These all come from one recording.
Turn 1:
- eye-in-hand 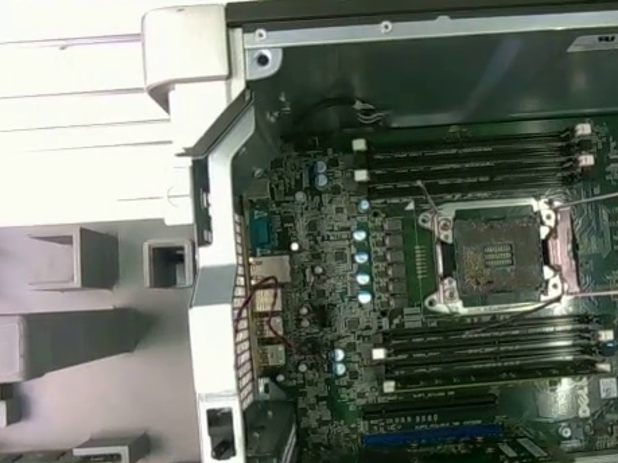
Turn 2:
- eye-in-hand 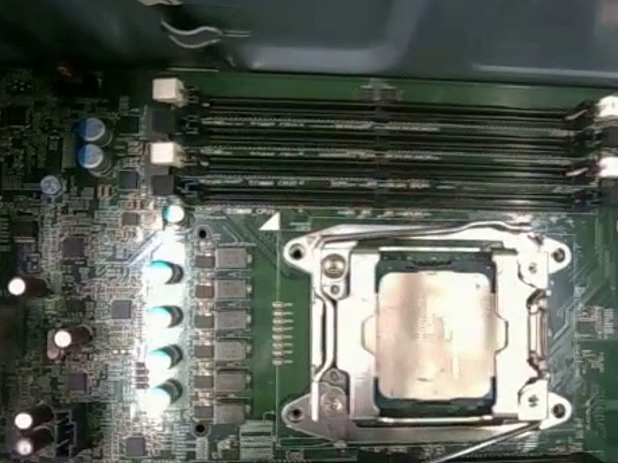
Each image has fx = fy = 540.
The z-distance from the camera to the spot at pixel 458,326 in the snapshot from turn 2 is eighteen centimetres.
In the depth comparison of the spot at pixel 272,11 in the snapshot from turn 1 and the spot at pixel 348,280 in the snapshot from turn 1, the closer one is the spot at pixel 272,11 in the snapshot from turn 1.
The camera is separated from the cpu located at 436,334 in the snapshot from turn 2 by eighteen centimetres.
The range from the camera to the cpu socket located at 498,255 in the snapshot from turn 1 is thirty-five centimetres.
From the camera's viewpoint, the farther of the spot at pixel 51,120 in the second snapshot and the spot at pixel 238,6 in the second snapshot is the spot at pixel 51,120 in the second snapshot.
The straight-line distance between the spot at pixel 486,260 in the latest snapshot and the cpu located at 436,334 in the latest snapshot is three centimetres.
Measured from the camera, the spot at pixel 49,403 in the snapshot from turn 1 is thirty-seven centimetres away.
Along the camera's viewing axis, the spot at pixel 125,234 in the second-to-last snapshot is thirty-eight centimetres out.
